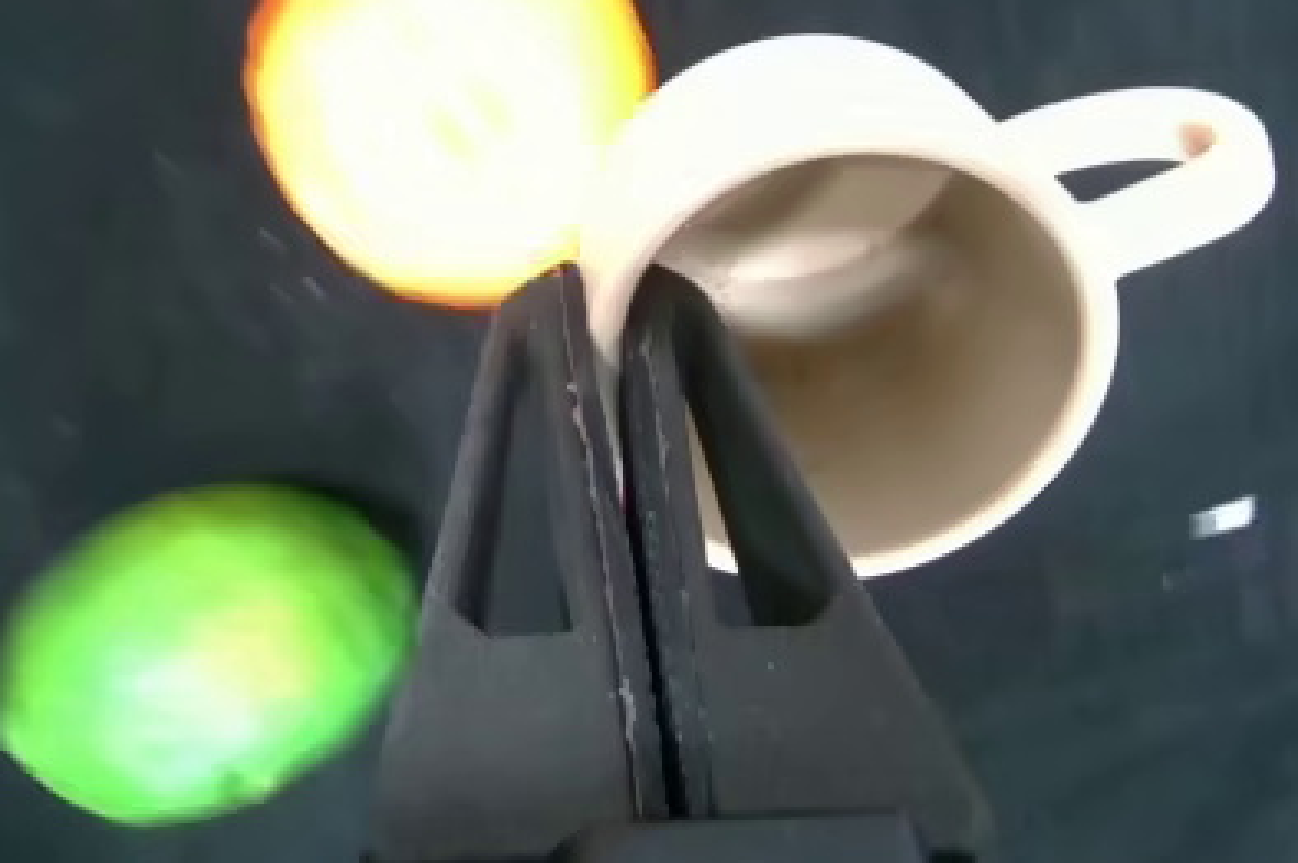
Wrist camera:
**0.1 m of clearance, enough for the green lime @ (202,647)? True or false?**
true

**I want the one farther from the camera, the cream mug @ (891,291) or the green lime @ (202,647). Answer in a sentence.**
The green lime is the more distant one.

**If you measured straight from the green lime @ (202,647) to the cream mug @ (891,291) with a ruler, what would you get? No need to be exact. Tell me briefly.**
About 0.13 m, straight-line.

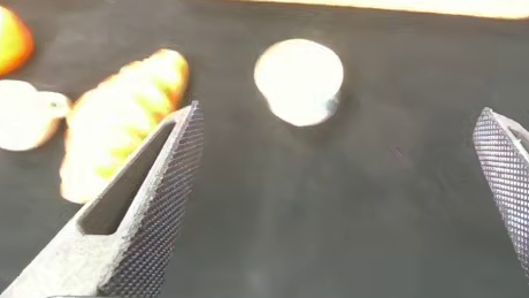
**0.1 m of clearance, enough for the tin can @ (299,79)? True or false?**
true

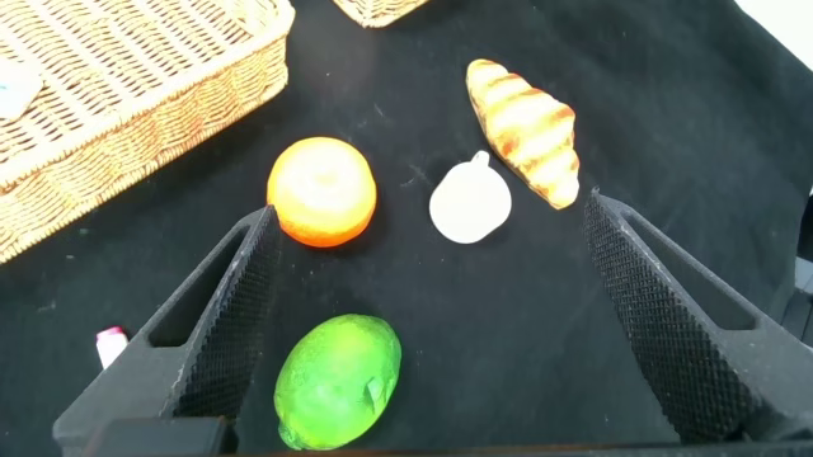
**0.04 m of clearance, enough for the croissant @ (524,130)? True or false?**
false

